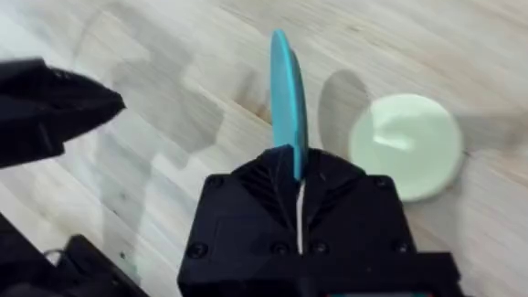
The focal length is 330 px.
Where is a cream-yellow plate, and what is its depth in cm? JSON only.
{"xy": [406, 136], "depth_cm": 35.9}
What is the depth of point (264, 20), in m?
0.41
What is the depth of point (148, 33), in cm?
46.1
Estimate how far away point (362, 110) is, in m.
0.38
